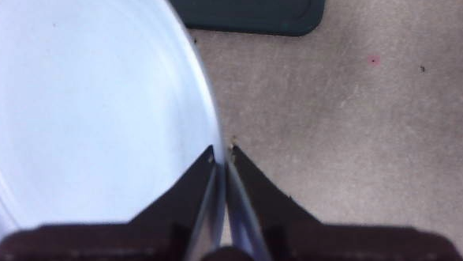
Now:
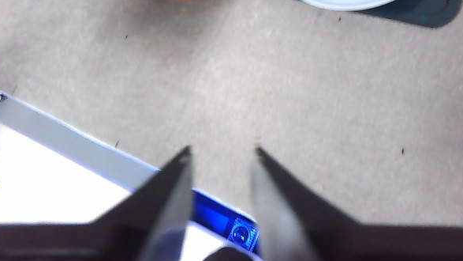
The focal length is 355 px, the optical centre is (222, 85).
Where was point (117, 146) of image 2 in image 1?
out of view
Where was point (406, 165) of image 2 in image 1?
hidden
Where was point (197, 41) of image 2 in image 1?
hidden
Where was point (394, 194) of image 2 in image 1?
hidden
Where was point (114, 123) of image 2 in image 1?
out of view
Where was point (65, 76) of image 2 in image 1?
out of view
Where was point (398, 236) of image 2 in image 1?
on the gripper
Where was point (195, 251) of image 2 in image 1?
out of view
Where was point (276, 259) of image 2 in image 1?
on the gripper
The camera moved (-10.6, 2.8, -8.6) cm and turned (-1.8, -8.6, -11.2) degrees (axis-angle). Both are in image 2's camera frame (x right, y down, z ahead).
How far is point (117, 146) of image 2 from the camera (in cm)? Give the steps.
In image 1: out of view, so can't triangulate
Depth by eye ~ 47.6 cm
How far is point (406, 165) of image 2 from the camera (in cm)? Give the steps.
In image 1: hidden, so can't triangulate
Depth by eye ~ 36.0 cm
